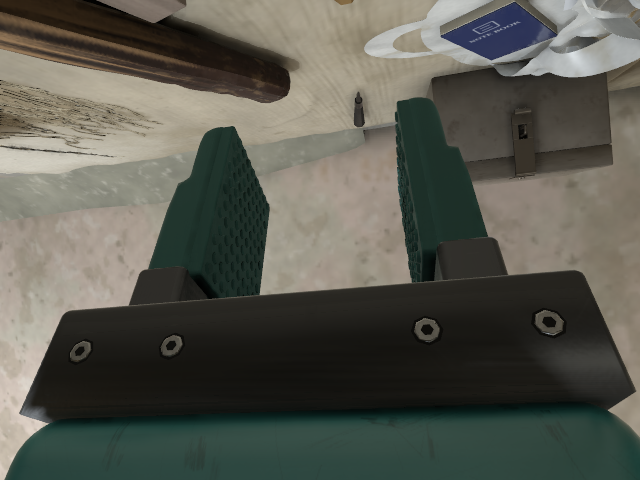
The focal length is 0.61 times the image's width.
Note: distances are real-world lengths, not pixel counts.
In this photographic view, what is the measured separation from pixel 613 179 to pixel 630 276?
137 millimetres

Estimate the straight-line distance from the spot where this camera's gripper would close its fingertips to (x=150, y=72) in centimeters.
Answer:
17.8

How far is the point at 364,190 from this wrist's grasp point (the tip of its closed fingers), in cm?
50.7

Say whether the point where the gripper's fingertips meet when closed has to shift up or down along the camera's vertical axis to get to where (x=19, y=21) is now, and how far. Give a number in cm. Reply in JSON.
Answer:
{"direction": "up", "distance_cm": 7.7}

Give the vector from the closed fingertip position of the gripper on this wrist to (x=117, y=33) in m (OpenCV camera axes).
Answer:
(-0.113, -0.088, 0.089)

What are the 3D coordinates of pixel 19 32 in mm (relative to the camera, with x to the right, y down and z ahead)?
(-143, -99, 189)

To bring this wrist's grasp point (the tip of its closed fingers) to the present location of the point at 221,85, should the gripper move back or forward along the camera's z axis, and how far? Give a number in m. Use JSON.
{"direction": "forward", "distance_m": 0.157}

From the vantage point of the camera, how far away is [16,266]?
80.1cm

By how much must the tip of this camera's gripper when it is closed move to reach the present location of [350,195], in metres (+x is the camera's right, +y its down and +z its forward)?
(0.047, -0.046, 0.505)

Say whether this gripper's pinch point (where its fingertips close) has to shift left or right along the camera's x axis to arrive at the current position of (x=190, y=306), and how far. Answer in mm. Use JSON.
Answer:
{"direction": "left", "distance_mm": 25}

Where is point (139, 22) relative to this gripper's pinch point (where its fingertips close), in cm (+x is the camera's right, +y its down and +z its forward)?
(-10.5, -9.9, 9.9)

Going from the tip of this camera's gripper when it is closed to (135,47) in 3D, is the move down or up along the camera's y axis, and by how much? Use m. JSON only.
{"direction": "up", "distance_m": 0.084}

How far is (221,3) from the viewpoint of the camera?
0.230m

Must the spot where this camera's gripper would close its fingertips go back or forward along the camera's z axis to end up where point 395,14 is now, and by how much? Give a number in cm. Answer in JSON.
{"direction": "forward", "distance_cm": 13.6}

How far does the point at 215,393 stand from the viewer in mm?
62

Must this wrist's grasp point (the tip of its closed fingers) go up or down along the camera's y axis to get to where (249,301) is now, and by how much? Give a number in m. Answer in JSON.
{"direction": "down", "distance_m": 0.037}

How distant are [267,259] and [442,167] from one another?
0.598 meters

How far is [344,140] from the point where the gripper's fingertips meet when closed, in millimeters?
506

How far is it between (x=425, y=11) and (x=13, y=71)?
295 mm

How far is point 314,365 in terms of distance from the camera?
0.204 feet
